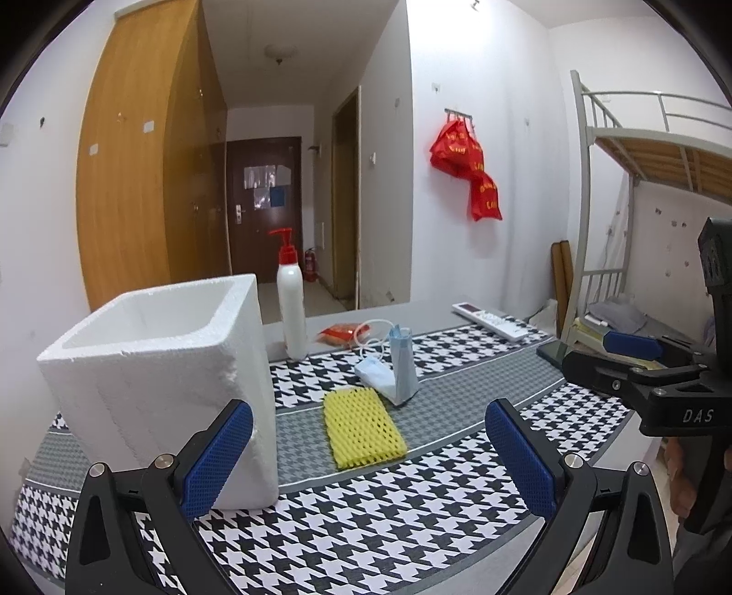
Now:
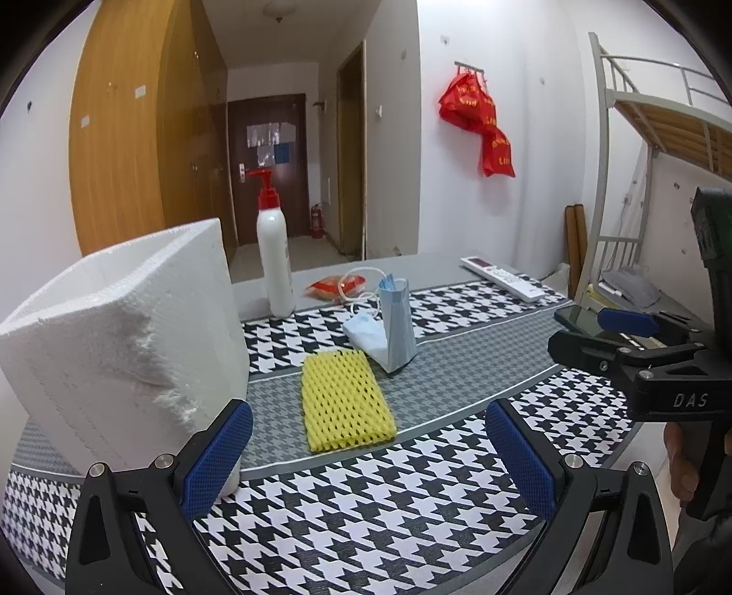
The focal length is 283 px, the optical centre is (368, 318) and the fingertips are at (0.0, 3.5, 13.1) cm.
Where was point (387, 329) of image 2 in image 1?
[396, 369]
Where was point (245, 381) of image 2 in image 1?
[274, 415]
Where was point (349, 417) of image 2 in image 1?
[368, 440]
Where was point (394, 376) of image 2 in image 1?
[400, 408]
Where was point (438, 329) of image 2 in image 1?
[435, 369]
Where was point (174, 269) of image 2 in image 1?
[240, 319]
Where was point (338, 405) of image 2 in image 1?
[358, 431]
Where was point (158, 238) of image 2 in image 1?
[203, 287]
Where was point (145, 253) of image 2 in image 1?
[199, 300]
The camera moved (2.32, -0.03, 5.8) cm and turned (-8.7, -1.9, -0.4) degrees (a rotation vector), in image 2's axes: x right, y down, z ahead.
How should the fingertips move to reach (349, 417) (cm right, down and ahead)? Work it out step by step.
Match in image 1: (368, 440)
Lens distortion: small
Corrected for the turn = (368, 440) rotated by (8.7, 1.9, 0.4) degrees = (377, 392)
Disparity in x = 377 - 349 = 28 px
Pixels from centre = 377 - 368 = 9 px
Depth = (focal length * move right - pixels from centre * move ahead) / disparity = (283 * 2.32 - 9 * 5.8) / 28 = (656.56 - 52.2) / 28 = 604.36 / 28 = 21.6 cm
Right of the camera ~ -1.5 cm
Down from the camera ~ 7.9 cm
Offset = (right, down, depth) - fingertips = (-1.5, 7.9, 21.6) - (0.0, 3.5, 13.1) = (-1.5, 4.4, 8.5) cm
Between the fingers? no
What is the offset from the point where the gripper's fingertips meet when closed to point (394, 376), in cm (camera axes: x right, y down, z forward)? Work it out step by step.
Match in image 1: (400, 408)
Lens distortion: too large to triangulate
Depth ~ 27.8 cm
Right of the camera = (x - centre x) * depth / focal length = (394 - 368) * 27.8 / 283 = 2.6 cm
Down from the camera = (y - centre y) * depth / focal length = (376 - 318) * 27.8 / 283 = 5.7 cm
Offset = (right, down, depth) - fingertips = (2.6, 5.7, 27.8) - (0.0, 3.5, 13.1) = (2.6, 2.2, 14.7) cm
Between the fingers? no
